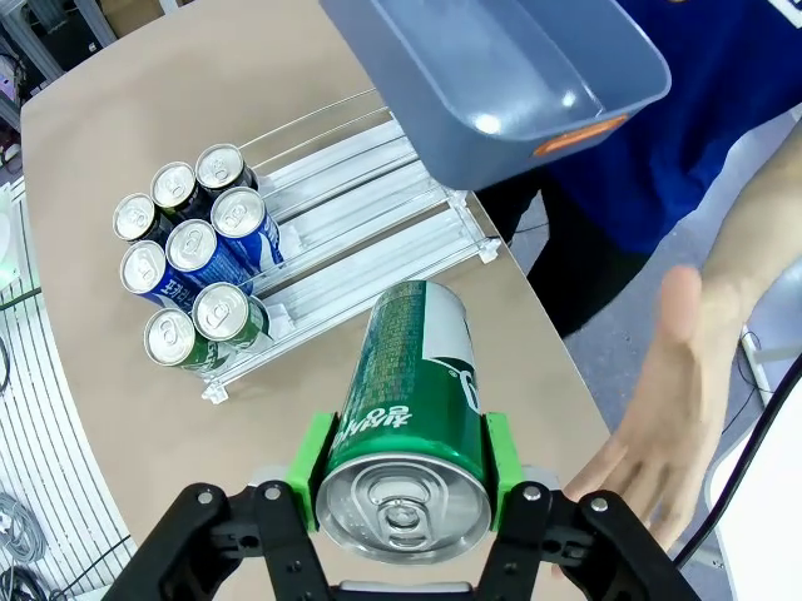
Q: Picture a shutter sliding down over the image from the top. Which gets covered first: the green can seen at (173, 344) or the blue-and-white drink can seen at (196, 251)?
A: The blue-and-white drink can
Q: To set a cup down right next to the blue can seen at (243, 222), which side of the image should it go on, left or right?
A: Left
